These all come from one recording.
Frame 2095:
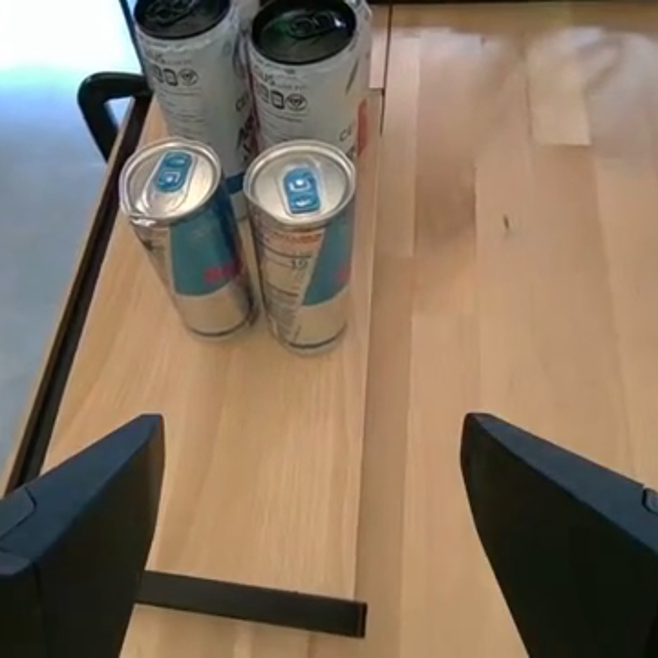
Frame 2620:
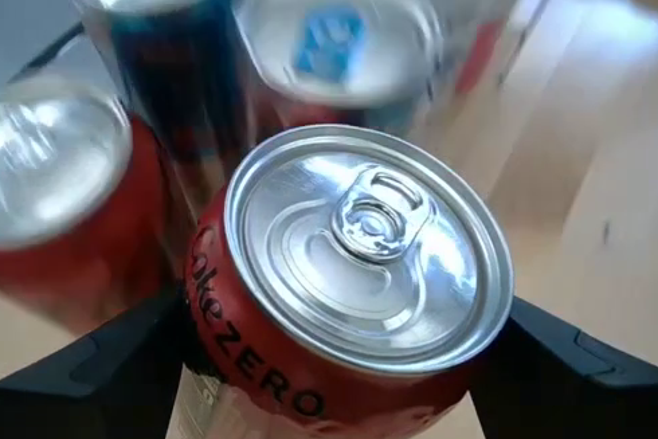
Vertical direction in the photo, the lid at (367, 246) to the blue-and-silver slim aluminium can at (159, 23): up.
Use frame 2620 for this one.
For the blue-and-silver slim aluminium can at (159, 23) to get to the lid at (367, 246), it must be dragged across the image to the right.
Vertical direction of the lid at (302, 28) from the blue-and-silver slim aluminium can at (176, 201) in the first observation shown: up
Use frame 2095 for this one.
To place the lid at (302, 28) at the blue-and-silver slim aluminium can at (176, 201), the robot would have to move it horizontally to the left in the image.
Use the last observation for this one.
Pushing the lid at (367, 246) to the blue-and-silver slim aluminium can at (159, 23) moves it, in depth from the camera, farther
